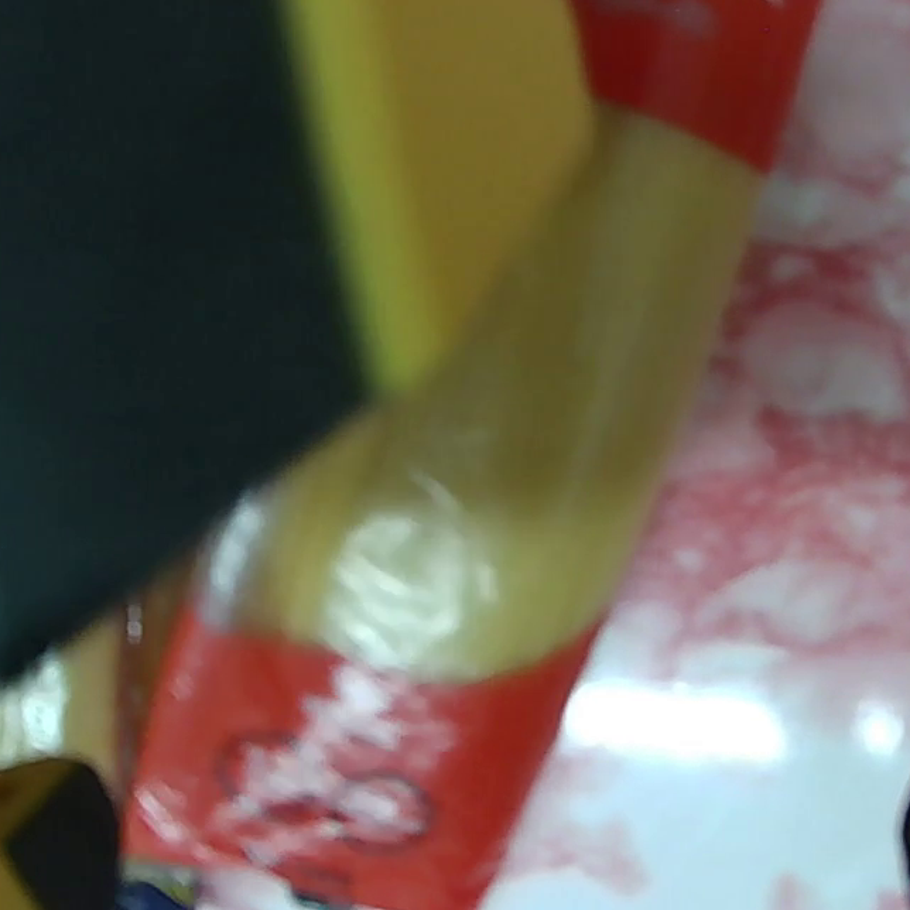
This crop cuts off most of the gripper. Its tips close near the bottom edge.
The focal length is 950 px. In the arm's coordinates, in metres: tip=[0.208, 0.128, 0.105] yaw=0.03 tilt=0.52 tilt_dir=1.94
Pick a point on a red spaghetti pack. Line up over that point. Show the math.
Red spaghetti pack: pixel (387, 630)
Spot straight below the gripper: (611, 626)
Offset right in the picture ≈ -0.039 m
Offset up in the picture ≈ 0.003 m
Picture right, in the arm's axes = (cos(yaw), sin(yaw)) = (cos(0.03), sin(0.03)) = (1.000, 0.030)
Picture up, in the arm's axes = (-sin(yaw), cos(yaw)) = (-0.030, 1.000)
Move = offset right × picture right + offset up × picture up = -0.039 × (1.000, 0.030) + 0.003 × (-0.030, 1.000) = (-0.039, 0.002) m
New position = tip + move = (0.208, 0.128) + (-0.039, 0.002) = (0.169, 0.130) m
Length of the move = √((-0.039)² + 0.002²) = 0.039 m
Lined up before moving (within 0.02 m)? 0.039 ≥ 0.02, so no
